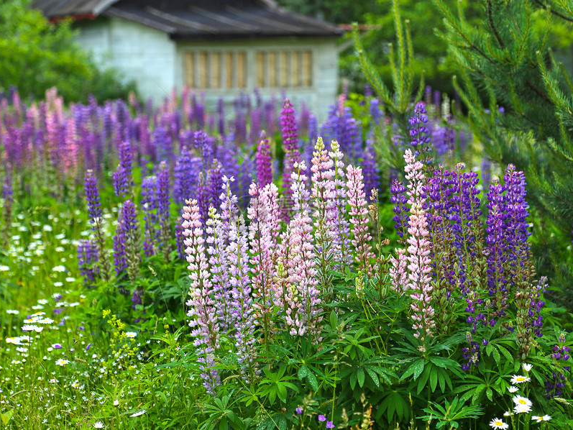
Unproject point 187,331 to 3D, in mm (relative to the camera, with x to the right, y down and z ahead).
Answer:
(-684, 800, 4732)

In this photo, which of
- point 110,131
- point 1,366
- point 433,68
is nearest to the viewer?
point 1,366

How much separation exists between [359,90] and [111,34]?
34.5 ft

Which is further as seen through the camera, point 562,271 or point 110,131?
point 110,131

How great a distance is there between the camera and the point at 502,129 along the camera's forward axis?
214 inches

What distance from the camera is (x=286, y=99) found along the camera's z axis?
16.6ft

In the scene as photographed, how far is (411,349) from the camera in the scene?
338 cm

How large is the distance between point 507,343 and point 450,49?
2694mm

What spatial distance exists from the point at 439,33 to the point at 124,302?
3.01 m

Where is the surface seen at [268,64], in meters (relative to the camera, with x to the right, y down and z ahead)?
(-0.58, -4.90, 22.33)

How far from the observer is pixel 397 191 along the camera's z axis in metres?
3.79

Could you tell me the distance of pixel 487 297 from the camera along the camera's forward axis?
147 inches

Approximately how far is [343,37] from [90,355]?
63.8ft

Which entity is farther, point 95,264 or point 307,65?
point 307,65

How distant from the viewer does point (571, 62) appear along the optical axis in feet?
88.0

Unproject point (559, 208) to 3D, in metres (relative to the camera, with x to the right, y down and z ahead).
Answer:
(1.83, -0.05, 4.59)

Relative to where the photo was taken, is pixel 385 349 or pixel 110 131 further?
pixel 110 131

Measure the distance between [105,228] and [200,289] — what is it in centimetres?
396

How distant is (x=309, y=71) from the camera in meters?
22.6

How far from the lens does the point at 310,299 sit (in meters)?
3.44

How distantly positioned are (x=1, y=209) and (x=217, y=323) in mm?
5379

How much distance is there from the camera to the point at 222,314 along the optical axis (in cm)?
373

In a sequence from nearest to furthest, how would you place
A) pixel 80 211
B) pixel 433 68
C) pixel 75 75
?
pixel 80 211 < pixel 75 75 < pixel 433 68
